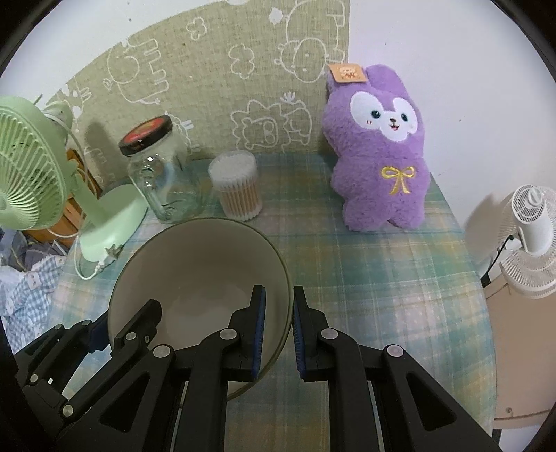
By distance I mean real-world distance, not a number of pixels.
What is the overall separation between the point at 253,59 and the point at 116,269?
0.35 m

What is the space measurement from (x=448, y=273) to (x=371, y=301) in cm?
11.8

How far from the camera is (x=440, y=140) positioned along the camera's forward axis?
274 mm

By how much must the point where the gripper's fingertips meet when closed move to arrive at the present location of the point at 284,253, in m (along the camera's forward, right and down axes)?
(0.112, 0.007, -0.019)

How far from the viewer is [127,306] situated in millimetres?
120

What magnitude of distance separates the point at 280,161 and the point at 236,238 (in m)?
0.23

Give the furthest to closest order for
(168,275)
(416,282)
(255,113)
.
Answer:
(255,113)
(416,282)
(168,275)

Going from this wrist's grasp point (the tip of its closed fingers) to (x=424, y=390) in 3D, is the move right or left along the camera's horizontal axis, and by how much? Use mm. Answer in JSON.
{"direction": "right", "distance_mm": 47}

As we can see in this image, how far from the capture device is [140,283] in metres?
0.14

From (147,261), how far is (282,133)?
27.2 centimetres

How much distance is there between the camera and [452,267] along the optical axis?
0.20m

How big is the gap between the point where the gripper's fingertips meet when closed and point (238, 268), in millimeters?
43

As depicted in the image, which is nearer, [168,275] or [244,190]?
[168,275]

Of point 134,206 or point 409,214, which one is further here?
point 134,206

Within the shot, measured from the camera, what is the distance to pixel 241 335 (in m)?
0.08

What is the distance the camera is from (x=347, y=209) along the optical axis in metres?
0.24

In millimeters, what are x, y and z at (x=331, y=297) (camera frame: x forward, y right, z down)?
(206, 56, 60)

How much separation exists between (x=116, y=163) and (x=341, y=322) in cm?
49.5

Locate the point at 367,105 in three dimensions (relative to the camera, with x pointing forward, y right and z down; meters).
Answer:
(0.187, 0.100, -0.145)

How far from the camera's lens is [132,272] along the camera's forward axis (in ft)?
0.43

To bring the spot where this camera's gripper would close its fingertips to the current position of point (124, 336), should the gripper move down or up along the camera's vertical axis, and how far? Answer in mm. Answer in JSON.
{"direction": "down", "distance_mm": 21}

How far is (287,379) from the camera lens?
16.4 centimetres

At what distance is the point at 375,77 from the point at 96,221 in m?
0.48

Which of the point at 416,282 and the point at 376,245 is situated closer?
the point at 416,282

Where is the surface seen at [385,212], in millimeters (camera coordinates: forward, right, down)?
(219, 123, -29)

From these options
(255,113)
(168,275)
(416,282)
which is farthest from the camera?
(255,113)

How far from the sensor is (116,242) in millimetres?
263
